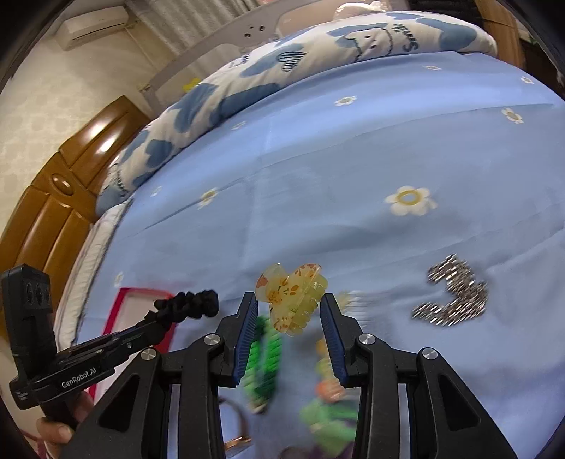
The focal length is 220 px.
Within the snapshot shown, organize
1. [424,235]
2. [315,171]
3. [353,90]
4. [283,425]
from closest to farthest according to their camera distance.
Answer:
[283,425]
[424,235]
[315,171]
[353,90]

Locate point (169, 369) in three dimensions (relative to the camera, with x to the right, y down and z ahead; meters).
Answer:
(-0.044, 0.047, 0.062)

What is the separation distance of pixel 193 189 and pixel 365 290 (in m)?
0.417

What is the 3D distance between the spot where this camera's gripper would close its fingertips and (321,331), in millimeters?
58

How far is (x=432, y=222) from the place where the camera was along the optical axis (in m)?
0.167

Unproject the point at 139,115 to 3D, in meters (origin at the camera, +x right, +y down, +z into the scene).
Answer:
(-1.136, -0.973, 1.174)

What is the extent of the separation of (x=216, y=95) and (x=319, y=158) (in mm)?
571

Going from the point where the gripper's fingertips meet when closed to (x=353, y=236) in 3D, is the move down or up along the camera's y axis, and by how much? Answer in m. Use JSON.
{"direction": "up", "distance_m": 0.042}

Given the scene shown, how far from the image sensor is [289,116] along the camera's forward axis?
434mm

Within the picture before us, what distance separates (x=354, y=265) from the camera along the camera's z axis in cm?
18.5

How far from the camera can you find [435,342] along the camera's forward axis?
4.63 inches

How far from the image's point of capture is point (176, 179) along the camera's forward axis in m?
0.553

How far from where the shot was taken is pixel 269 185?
306mm

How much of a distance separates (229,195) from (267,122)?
9.91 inches

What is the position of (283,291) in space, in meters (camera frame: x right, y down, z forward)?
(-0.002, 0.028, 0.122)

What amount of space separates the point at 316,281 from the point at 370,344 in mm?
51

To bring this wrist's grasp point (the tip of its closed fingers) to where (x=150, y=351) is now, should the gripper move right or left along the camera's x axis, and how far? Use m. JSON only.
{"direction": "left", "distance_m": 0.054}

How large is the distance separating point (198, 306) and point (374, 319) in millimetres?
151

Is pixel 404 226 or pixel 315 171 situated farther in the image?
pixel 315 171

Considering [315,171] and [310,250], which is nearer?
[310,250]

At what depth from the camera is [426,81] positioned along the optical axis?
30.6 cm

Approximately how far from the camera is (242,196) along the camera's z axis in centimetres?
32.4

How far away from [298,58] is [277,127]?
0.337 meters

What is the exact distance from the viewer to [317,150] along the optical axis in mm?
304

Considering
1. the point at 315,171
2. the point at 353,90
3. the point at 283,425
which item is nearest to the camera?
the point at 283,425

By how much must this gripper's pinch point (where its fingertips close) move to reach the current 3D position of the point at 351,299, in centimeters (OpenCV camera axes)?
(5.1, 1.0, 3.7)
